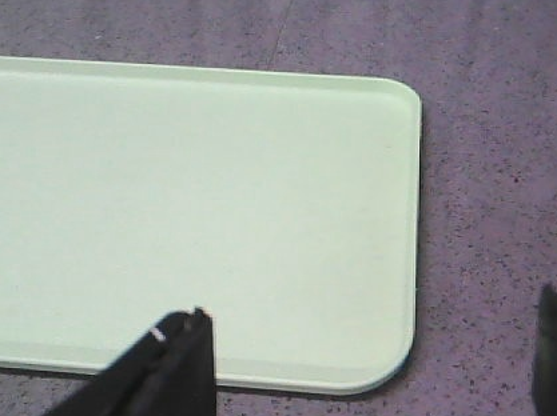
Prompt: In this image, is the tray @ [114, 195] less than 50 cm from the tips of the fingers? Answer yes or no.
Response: yes

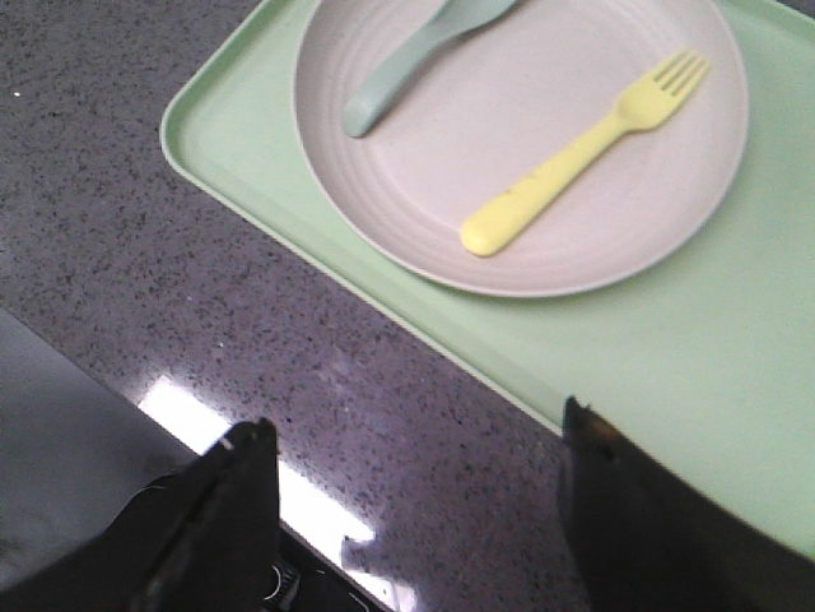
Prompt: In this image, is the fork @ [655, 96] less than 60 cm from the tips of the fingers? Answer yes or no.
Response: yes

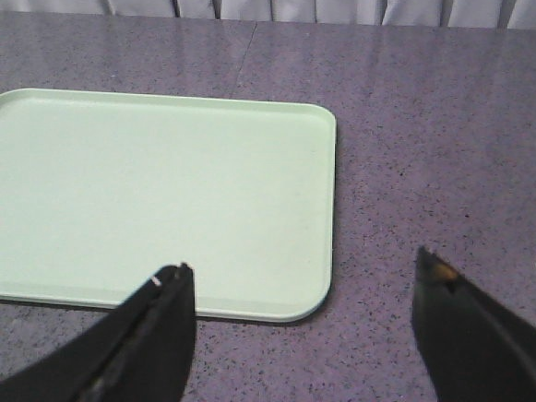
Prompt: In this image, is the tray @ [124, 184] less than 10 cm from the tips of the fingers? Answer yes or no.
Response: no

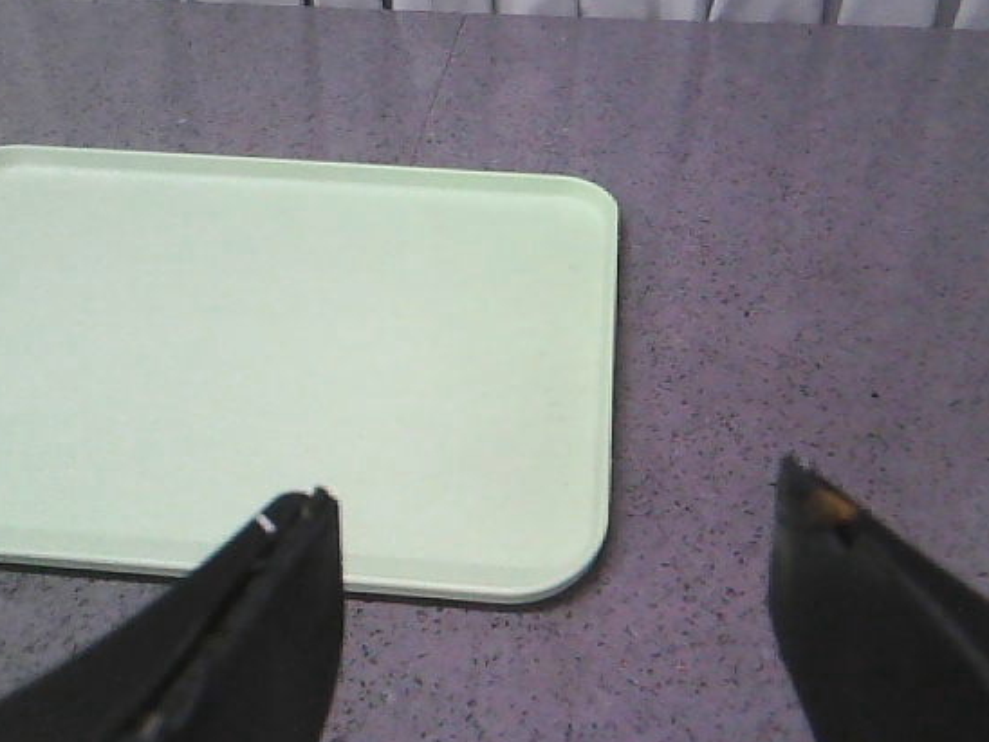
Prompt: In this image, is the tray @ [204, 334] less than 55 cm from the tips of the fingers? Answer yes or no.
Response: yes

